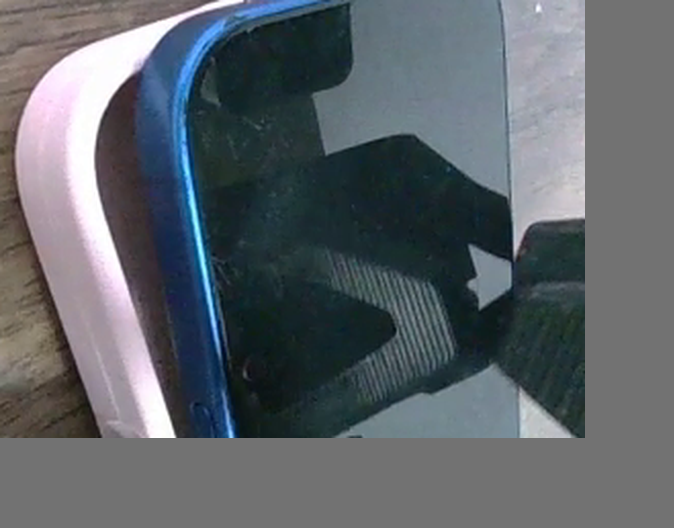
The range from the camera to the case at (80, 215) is 8.0 cm.
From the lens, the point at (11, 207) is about 8.5 cm away.
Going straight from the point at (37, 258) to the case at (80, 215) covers 1.3 cm.
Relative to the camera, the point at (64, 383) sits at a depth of 9.3 cm.
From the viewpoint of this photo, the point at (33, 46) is 8.6 cm away.
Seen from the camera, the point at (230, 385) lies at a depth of 9.0 cm.
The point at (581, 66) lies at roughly 24.1 cm from the camera.
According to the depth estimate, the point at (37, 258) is 8.9 cm from the camera.
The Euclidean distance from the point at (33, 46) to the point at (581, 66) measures 19.3 cm.
